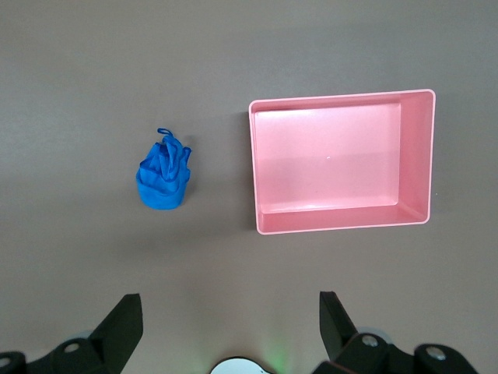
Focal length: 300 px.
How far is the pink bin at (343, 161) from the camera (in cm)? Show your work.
Real size ≈ 33.5 cm
Edges: (253, 167), (431, 156)
Size in pixels = √((431 − 253)² + (167 − 156)²) = 178 px
Distance = focal length × real size ÷ size in pixels = 300 × 33.5 ÷ 178 = 56.5 cm
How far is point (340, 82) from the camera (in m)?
0.596
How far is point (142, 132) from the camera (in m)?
0.618
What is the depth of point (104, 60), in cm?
59.0
